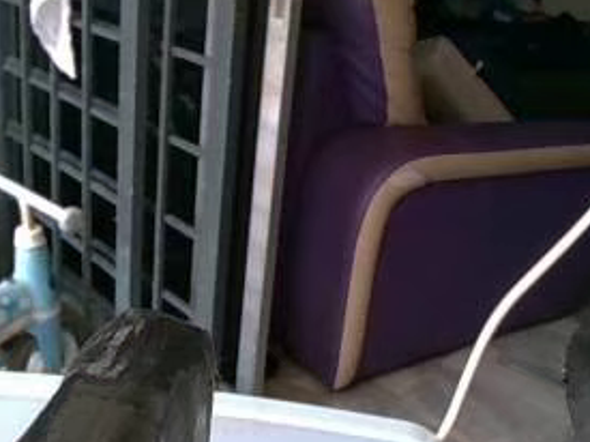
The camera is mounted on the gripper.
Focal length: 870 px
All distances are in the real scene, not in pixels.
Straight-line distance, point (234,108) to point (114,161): 0.34 m.
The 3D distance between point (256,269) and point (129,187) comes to 0.25 m.
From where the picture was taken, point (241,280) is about 1.49 m away.
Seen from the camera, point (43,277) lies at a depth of 1.52 m.
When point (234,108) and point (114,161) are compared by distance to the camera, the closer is point (234,108).
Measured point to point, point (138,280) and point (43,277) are 0.17 m apart.
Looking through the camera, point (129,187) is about 1.44 m away.
